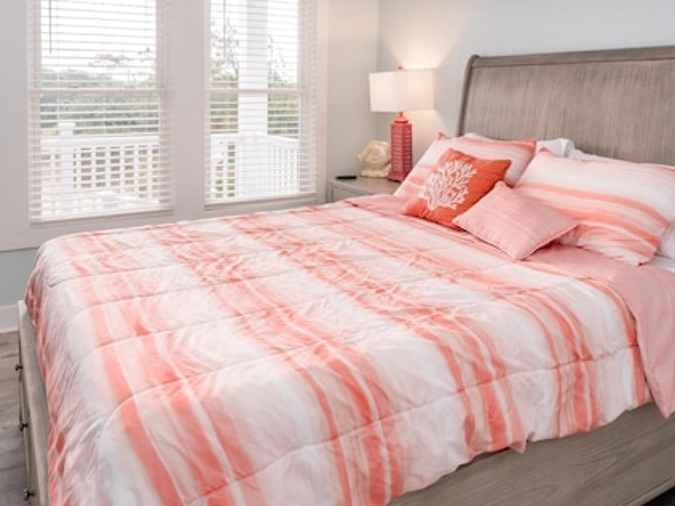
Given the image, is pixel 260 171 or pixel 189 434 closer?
pixel 189 434

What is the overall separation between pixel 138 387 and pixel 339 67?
340 cm

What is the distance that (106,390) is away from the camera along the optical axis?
1.40 metres

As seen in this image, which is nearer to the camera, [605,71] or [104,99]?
[605,71]

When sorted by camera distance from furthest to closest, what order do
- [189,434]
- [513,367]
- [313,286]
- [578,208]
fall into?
[578,208]
[313,286]
[513,367]
[189,434]

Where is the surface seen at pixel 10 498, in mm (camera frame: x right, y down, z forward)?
(-1044, 783, 2256)

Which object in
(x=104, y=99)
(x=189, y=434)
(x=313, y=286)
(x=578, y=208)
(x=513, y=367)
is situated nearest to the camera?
(x=189, y=434)

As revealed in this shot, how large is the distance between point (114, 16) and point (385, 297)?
8.42 feet

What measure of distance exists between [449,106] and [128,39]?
184 cm

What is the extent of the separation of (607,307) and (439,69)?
7.93ft

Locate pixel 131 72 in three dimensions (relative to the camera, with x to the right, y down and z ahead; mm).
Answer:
(-1127, -990, 3738)

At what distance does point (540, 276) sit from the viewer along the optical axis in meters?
2.10

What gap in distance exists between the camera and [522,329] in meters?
1.75

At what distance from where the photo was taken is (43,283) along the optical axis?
2.25m

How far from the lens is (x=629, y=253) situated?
225 cm

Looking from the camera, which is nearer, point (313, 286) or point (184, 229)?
point (313, 286)

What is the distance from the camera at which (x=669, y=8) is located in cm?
267

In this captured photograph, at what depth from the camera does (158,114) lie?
12.7 ft

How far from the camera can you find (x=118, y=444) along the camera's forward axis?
1256 mm

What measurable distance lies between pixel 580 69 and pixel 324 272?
1.63 m

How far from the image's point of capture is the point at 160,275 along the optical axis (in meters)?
2.13

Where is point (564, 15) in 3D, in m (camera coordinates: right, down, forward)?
(1.07, -1.12, 3.14)

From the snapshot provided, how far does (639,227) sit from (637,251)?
8 cm
